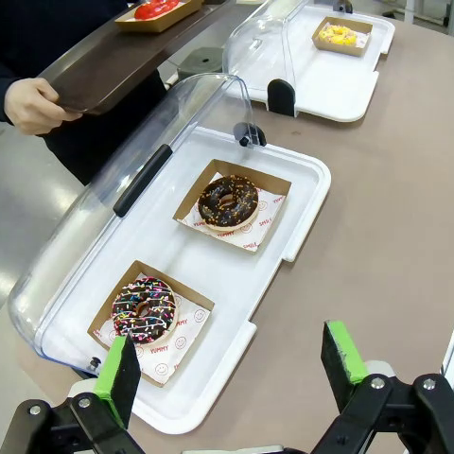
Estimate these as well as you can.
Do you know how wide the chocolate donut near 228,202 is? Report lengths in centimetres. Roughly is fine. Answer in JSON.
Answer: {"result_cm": 9}
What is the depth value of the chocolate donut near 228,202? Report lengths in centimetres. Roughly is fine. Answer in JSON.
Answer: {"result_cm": 51}
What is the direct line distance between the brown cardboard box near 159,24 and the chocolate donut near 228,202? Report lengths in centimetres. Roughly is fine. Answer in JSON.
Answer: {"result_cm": 34}
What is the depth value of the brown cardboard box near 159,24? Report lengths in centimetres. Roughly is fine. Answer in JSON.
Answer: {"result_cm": 52}
